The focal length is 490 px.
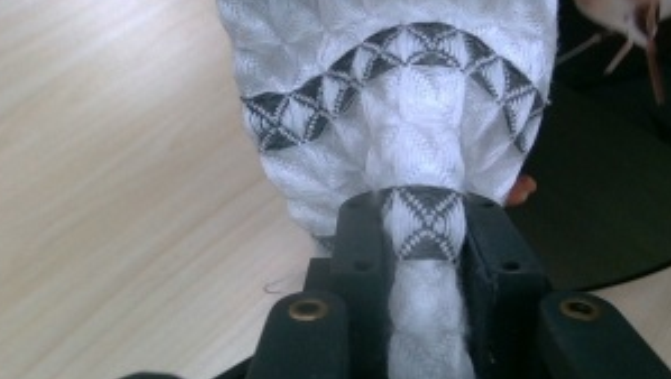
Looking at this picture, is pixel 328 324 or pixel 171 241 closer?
pixel 328 324

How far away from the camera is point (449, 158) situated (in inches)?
3.43

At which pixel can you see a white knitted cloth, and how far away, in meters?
(389,77), 0.095 meters

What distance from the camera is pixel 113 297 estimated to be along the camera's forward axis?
0.802 ft

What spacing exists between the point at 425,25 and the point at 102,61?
28.0 cm

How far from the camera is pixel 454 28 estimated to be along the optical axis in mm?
97

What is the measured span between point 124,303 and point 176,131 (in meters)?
0.104

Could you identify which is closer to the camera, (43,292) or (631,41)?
(631,41)

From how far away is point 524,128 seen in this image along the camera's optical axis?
0.099 metres

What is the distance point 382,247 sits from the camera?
0.264ft

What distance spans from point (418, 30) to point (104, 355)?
0.694 ft

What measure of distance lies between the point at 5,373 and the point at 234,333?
0.331 feet

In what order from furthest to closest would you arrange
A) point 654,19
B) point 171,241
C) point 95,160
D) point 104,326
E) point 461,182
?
point 95,160, point 171,241, point 104,326, point 654,19, point 461,182

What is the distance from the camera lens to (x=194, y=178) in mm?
279

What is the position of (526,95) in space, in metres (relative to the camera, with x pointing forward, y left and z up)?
(0.097, -0.039, 0.019)

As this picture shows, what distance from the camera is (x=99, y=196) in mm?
272

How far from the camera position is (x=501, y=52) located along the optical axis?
0.096 meters

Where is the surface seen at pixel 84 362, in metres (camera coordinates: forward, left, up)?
(0.229, 0.115, -0.079)
